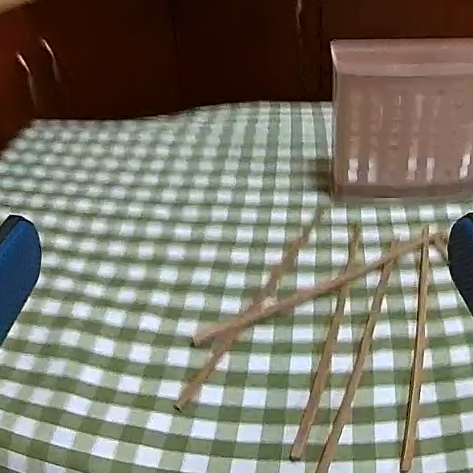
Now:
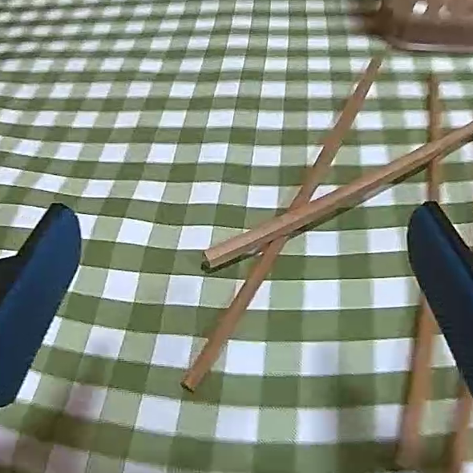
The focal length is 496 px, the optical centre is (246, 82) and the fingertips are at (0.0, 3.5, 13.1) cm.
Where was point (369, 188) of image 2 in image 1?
[297, 302]
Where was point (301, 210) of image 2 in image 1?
[253, 313]
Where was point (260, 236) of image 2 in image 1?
[226, 327]
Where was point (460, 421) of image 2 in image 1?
[333, 438]
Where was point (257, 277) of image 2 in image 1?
[222, 350]
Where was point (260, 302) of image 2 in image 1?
[222, 365]
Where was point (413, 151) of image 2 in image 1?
[331, 280]
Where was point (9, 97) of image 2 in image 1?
[60, 227]
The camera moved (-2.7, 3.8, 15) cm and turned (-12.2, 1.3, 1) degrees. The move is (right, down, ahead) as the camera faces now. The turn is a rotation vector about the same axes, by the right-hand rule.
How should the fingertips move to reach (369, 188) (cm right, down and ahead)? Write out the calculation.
Same point in image 1: (297, 302)
Lens distortion: large, but it has little effect on this depth
Without the rotation = (297, 302) rotated by (12.2, -1.3, -1) degrees = (285, 184)
Disparity in x = 285 - 369 = -84 px
Pixels from centre = 285 - 246 = 39 px
Depth = (focal length * move right - pixels from centre * move ahead) / disparity = (496 * (-2.7) - 39 * 15) / (-84) = (-1339.2 - 585) / (-84) = -1924.2 / (-84) = 22.9 cm
Right of the camera ~ 5.9 cm
Down from the camera ~ 5.1 cm
Offset = (right, down, depth) - fingertips = (5.9, 5.1, 22.9) - (0.0, 3.5, 13.1) = (5.9, 1.6, 9.8) cm
Between the fingers? no
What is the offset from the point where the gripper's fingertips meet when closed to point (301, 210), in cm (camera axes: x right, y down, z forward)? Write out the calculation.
Same point in image 1: (253, 313)
Lens distortion: large, but it has little effect on this depth
Without the rotation = (253, 313) rotated by (12.2, -1.3, -1) degrees = (244, 194)
Disparity in x = 244 - 301 = -57 px
Pixels from centre = 244 - 246 = -2 px
Depth = (focal length * move right - pixels from centre * move ahead) / disparity = (496 * (-2.7) - (-2) * 15) / (-57) = (-1339.2 - (-30)) / (-57) = -1309.2 / (-57) = 23.0 cm
Right of the camera ~ 2.6 cm
Down from the camera ~ 6.1 cm
Offset = (right, down, depth) - fingertips = (2.6, 6.1, 23.0) - (0.0, 3.5, 13.1) = (2.6, 2.6, 9.9) cm
Between the fingers? no
